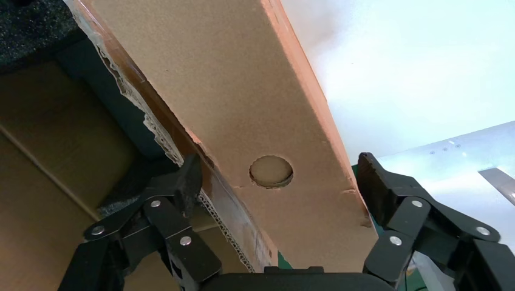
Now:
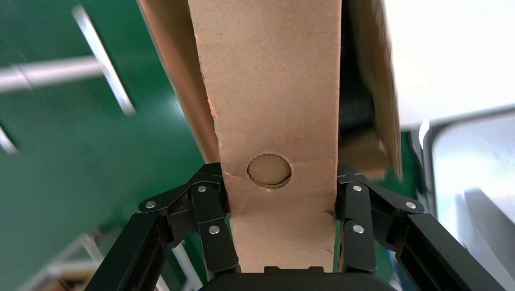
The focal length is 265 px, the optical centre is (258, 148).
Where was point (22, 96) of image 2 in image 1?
out of view
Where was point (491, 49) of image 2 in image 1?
[397, 85]
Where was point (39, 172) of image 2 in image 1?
out of view
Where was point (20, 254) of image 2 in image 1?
out of view
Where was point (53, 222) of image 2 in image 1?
out of view
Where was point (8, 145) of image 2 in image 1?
out of view
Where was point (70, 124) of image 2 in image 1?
out of view
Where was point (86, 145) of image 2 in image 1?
out of view
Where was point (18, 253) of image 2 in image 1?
out of view
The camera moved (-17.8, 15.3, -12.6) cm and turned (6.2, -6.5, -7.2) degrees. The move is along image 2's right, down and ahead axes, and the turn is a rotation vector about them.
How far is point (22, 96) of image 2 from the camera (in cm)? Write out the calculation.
In image 1: out of view, so can't triangulate
Depth by eye ≈ 144.7 cm
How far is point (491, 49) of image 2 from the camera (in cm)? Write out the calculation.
In image 1: (397, 85)
Lens distortion: small
With the camera's turn undone = (397, 85) rotated by (-6.2, 6.5, 7.2) degrees = (441, 132)
Parallax in y = 132 - 49 = 83 px
Pixels from centre = 132 - 148 = -16 px
Depth = (focal length · move down - pixels from centre · move ahead) / parallax = (265 · 15.3 - (-16) · (-12.6)) / 83 = (4054.5 - 201.6) / 83 = 3852.9 / 83 = 46.4 cm
